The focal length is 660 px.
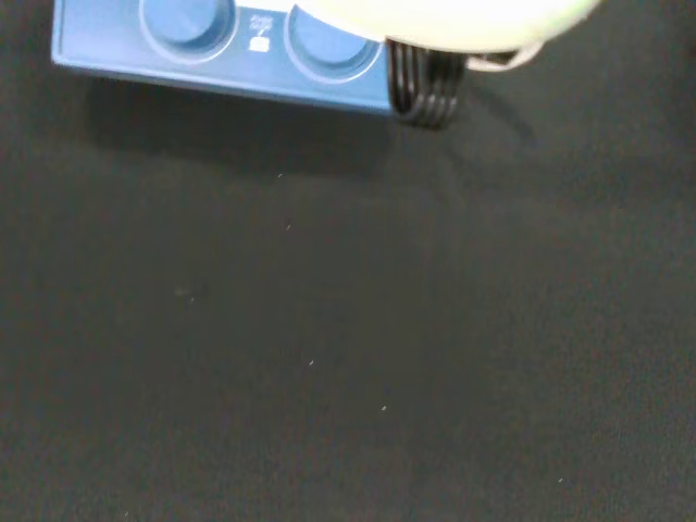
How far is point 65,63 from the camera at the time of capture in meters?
0.259

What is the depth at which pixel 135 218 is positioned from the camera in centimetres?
30.0

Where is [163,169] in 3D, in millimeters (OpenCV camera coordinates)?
(-86, -43, 307)

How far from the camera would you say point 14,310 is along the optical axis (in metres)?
0.286

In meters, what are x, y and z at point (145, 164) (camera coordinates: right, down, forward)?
(-0.095, -0.045, 0.307)

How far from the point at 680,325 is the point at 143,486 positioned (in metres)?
0.240

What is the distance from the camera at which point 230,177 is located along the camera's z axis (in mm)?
308

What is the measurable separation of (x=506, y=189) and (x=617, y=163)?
56 mm

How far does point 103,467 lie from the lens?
27.0 cm

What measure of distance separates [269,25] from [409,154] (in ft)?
0.312

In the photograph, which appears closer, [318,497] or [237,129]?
[318,497]

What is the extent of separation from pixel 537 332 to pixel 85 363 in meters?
0.195

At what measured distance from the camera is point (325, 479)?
0.273 meters

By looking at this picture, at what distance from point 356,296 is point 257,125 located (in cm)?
9.5

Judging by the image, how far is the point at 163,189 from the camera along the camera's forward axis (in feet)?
1.000

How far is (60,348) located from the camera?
0.926 ft

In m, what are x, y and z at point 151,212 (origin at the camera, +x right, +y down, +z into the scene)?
(-0.090, -0.022, 0.301)

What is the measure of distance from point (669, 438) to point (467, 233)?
0.122 meters

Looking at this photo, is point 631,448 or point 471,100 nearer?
point 631,448

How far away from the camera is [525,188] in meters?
0.314

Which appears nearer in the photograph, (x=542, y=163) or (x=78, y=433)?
(x=78, y=433)
